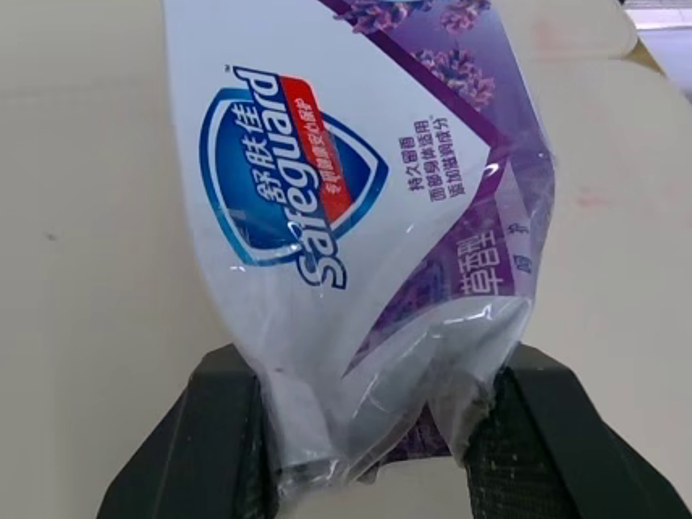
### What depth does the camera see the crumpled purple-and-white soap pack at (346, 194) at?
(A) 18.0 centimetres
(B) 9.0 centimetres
B

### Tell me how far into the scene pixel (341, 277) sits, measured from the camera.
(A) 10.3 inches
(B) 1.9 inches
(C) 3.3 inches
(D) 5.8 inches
C

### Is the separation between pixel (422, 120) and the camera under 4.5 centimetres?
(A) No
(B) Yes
A

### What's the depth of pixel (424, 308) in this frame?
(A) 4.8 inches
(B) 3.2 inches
B

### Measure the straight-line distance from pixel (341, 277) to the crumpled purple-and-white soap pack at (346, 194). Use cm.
1.3 centimetres

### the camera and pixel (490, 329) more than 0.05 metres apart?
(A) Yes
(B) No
A

